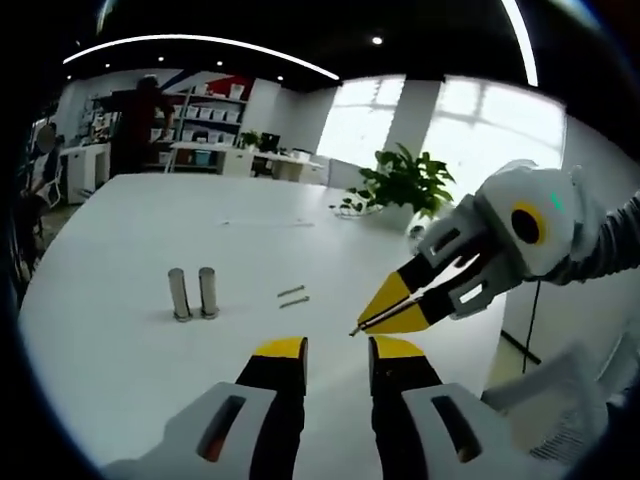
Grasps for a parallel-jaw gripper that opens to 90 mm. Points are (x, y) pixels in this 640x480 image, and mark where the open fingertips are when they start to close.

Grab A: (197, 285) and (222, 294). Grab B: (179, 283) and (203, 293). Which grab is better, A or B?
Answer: A

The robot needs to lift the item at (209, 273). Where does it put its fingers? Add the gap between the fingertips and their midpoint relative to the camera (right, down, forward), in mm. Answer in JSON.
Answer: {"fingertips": [[198, 306], [218, 280]], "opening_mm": 53, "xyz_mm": [-146, 56, 213]}

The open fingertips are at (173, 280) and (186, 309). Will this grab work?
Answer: Yes

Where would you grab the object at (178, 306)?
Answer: [[164, 296], [193, 291]]

